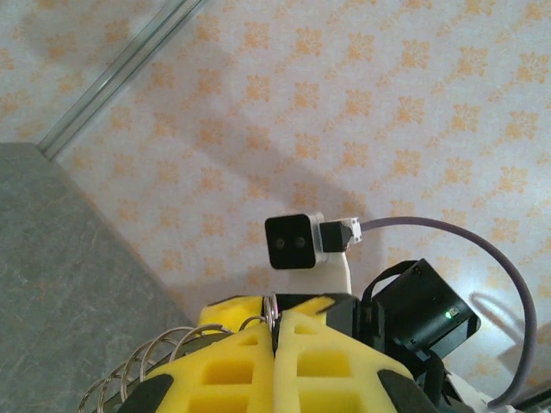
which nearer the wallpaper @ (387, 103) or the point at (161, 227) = the wallpaper @ (387, 103)
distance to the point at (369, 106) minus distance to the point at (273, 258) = 0.35 meters
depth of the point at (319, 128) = 0.64 meters
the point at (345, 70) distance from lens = 0.61 meters
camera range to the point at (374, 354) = 0.07 meters
